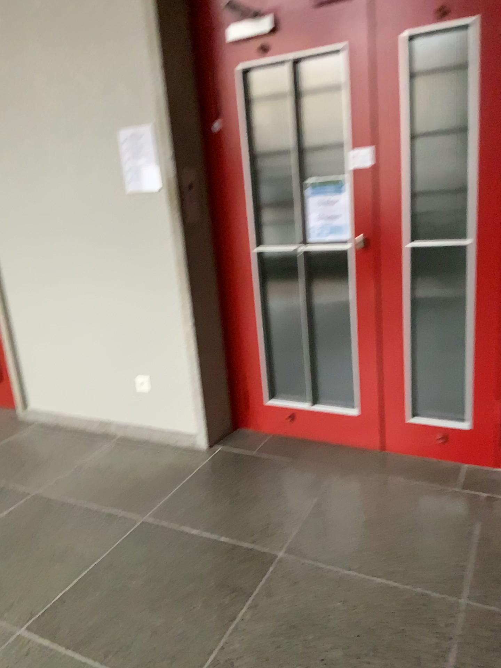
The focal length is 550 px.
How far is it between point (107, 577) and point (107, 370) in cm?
140

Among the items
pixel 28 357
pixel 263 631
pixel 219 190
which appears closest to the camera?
pixel 263 631

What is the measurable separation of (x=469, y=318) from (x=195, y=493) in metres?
1.51

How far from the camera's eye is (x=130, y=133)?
9.06 feet

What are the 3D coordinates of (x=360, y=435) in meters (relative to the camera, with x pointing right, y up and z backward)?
(0.58, -0.57, -2.90)

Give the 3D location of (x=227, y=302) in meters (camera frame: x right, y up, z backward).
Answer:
(-0.12, 0.13, -3.09)

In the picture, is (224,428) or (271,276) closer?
(271,276)

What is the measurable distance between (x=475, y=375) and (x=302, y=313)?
88 cm

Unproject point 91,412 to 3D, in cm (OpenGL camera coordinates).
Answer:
(-98, -53, -344)

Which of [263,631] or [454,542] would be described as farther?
[454,542]

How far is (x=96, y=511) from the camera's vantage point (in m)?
2.57

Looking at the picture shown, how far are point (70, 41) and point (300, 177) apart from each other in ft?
4.44

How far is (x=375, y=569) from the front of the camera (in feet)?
6.68

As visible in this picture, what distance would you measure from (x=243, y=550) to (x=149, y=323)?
1.35 m

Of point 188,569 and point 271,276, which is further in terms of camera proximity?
point 271,276

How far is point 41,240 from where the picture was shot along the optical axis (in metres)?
3.25

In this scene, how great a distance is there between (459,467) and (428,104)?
10.6 feet

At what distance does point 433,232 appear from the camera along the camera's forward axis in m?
4.69

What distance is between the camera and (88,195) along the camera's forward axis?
3.00 m

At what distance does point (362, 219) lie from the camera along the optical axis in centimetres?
259

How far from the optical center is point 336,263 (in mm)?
2721

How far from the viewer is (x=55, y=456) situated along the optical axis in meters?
3.15

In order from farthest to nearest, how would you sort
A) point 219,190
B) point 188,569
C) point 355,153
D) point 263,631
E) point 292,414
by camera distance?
point 292,414
point 219,190
point 355,153
point 188,569
point 263,631
